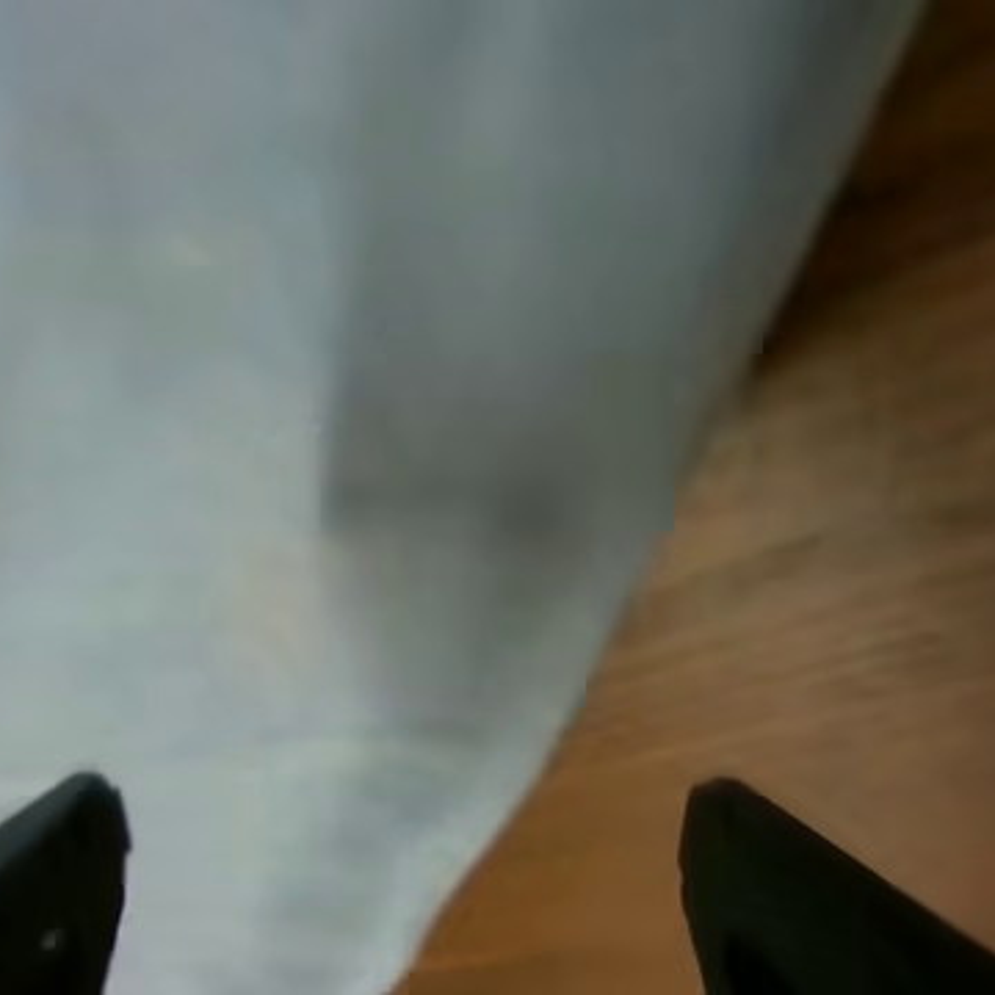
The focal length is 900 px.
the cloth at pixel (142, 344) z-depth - 0.13 metres
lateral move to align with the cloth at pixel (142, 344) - left 0.04 metres
